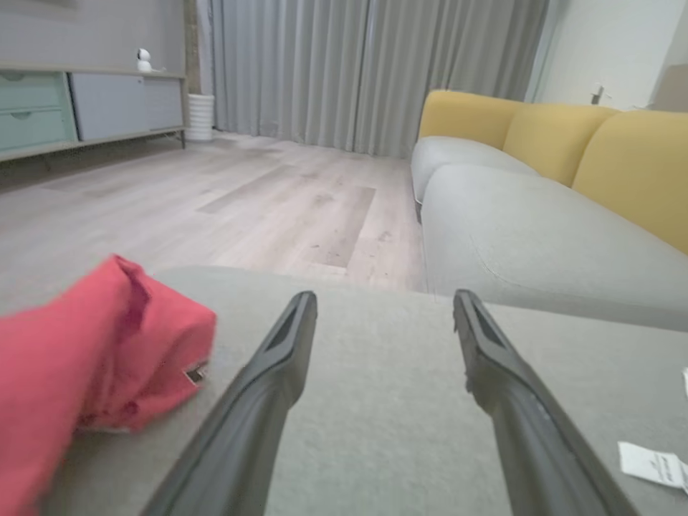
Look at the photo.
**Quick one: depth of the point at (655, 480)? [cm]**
18.3 cm or so.

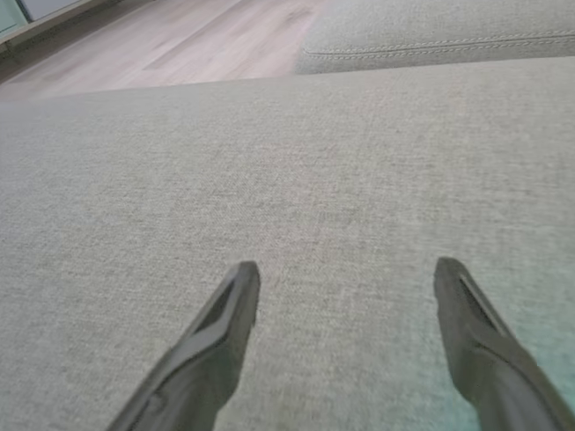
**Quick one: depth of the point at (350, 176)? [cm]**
17.5 cm or so.

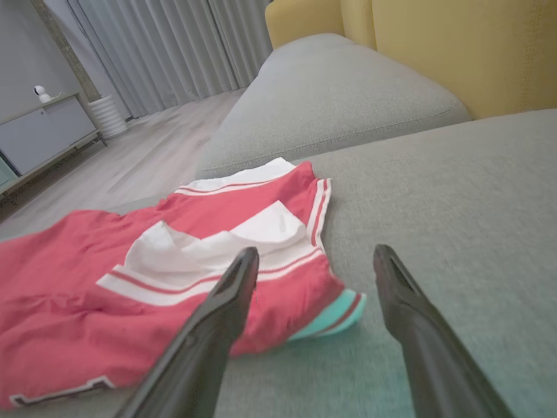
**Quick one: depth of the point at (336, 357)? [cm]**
13.9 cm or so.

